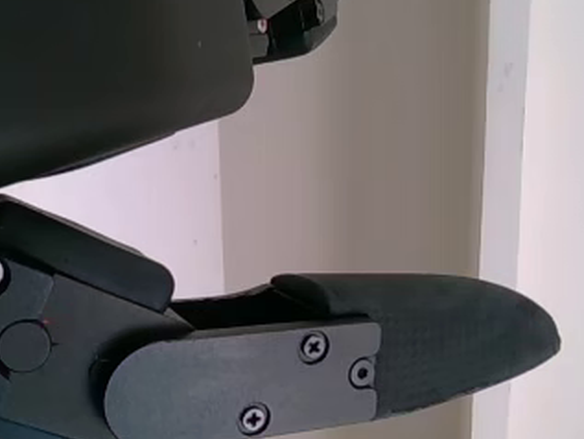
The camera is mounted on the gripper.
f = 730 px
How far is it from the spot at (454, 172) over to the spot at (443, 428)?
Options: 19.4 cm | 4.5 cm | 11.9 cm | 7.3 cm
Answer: 19.4 cm
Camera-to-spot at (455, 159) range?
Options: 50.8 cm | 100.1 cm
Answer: 50.8 cm
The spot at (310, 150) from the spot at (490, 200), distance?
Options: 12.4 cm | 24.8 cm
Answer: 12.4 cm
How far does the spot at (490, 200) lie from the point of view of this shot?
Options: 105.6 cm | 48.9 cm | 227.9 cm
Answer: 48.9 cm
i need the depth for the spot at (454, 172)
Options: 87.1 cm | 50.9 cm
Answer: 50.9 cm
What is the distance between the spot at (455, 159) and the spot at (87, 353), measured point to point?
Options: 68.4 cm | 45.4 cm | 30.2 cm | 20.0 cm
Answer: 45.4 cm
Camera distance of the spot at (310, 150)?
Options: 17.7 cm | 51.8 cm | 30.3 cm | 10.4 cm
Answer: 51.8 cm
